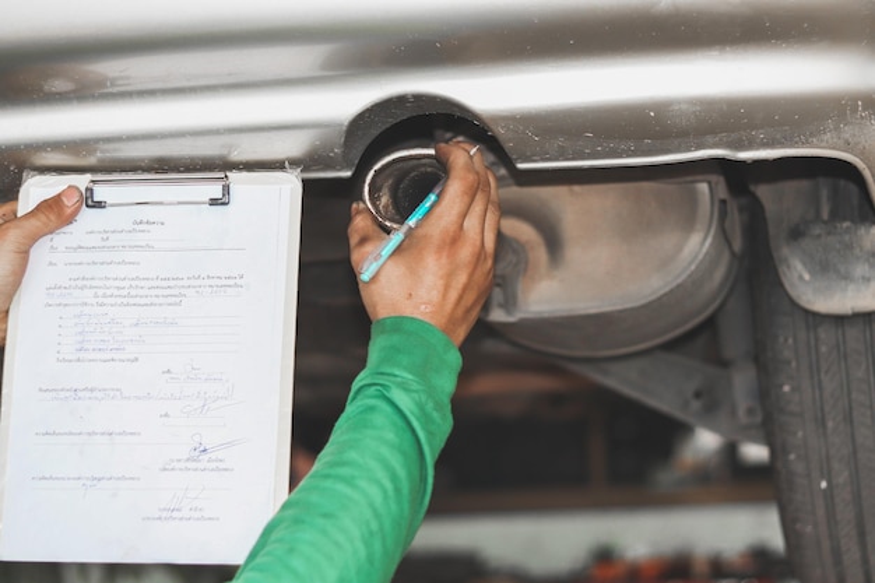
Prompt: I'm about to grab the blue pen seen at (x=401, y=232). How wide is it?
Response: 0.01m

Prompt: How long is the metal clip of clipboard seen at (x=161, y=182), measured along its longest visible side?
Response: 0.12m

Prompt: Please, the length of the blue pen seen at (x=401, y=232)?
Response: 0.14m

